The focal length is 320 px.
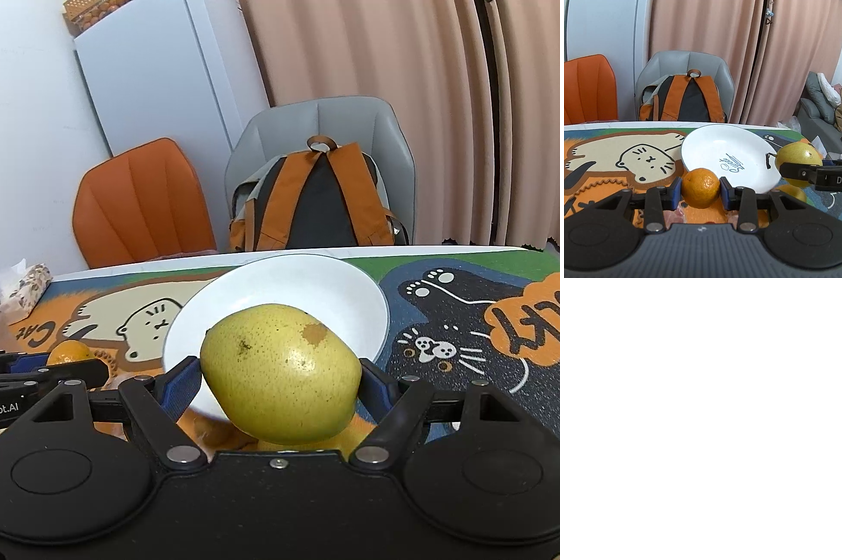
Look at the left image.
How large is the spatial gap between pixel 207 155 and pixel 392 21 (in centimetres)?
94.8

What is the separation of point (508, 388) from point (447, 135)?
1355 millimetres

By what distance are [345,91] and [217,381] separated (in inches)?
55.91

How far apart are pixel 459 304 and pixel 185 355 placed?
281mm

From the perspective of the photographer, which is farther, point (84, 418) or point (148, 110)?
point (148, 110)

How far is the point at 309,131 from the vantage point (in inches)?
29.70

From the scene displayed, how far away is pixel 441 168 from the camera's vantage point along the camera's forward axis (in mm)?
1280

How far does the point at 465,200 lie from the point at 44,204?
5.701ft

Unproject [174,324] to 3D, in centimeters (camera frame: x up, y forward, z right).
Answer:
(-4.5, 31.7, -10.9)

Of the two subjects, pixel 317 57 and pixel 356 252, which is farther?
pixel 317 57

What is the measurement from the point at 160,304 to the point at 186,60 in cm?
84.8

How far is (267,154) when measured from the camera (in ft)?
2.56

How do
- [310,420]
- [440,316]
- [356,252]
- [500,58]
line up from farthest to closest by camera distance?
1. [500,58]
2. [356,252]
3. [440,316]
4. [310,420]

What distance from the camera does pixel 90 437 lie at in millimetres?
55

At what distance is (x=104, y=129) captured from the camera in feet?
3.30

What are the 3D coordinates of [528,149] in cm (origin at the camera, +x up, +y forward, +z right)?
(59.7, 104.9, 113.4)

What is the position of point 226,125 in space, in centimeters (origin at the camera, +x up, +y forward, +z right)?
(50.1, 95.1, -17.4)

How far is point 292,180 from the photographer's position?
68.2 cm

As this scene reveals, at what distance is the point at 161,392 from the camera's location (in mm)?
101

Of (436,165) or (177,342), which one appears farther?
(436,165)

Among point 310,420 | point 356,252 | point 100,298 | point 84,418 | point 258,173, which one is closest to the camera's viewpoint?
point 84,418

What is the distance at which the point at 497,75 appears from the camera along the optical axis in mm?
934

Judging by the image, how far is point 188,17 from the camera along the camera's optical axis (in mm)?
726
